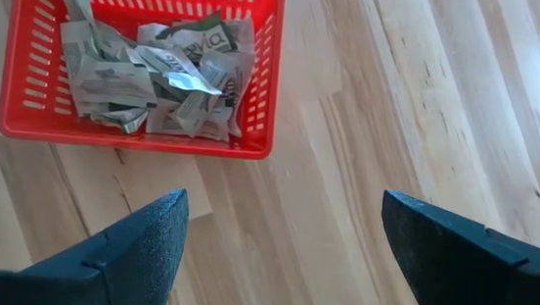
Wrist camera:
**Range to the spot at pixel (15, 251)? (Unit: cm) Return JSON.**
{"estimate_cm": 21.9}

**What's the distance to the spot at pixel (411, 279) from the camera position? (Unit: cm) Return JSON.**
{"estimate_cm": 9.3}

**The spot at pixel (435, 298) and the spot at pixel (434, 165): distance? (Unit: cm) Return JSON.**
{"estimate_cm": 20.4}

